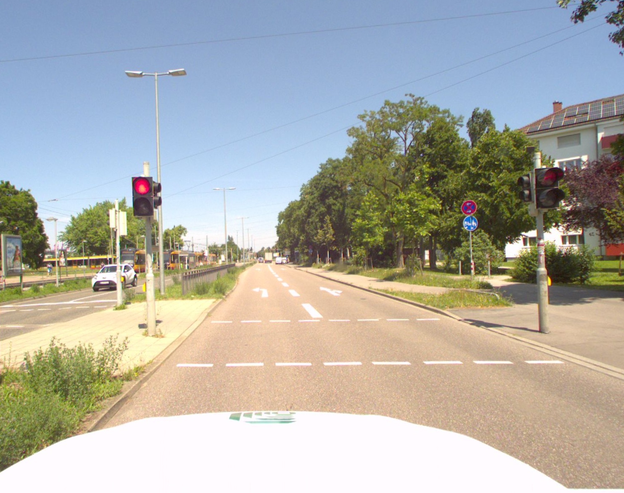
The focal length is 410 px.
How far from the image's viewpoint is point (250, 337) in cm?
768

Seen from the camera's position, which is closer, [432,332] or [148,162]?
[148,162]

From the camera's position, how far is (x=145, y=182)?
24.2 ft

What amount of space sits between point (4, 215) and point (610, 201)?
245 ft

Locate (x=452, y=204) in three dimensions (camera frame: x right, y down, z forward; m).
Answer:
(12.18, -3.64, 39.06)

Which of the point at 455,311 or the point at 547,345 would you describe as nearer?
the point at 547,345

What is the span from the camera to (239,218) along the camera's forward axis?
70.4 meters

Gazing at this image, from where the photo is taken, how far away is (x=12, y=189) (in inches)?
2663

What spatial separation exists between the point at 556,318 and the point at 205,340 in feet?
24.5

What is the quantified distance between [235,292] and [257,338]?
11082 mm

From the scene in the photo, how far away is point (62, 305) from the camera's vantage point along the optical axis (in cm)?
1477

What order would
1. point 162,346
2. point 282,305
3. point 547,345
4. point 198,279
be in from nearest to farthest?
point 162,346, point 547,345, point 282,305, point 198,279

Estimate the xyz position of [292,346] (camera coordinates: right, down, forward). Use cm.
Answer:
(-39, 169, 698)

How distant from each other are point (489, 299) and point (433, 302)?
4.64 feet

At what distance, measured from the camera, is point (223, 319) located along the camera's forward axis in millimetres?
10035

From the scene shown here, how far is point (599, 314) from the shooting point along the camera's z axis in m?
9.93

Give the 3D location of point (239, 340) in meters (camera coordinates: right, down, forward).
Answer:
(-1.38, 1.71, 7.37)

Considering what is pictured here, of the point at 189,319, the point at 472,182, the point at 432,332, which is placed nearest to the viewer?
the point at 432,332

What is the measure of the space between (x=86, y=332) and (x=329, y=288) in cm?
1334

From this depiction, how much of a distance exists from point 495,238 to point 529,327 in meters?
23.1

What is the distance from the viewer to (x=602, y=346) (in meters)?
7.01

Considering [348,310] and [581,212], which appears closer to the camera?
[348,310]

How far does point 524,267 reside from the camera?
19401 mm
